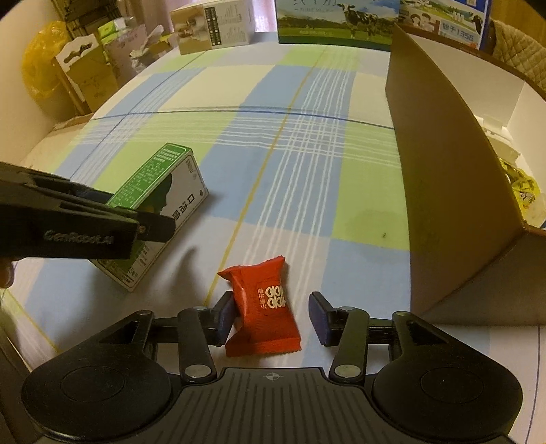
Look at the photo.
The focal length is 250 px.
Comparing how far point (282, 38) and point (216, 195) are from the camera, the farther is point (282, 38).
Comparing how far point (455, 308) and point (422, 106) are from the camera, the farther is point (422, 106).
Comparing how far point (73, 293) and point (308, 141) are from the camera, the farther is point (308, 141).
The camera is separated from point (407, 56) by 18.2 cm.
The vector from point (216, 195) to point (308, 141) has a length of 11.4 cm.
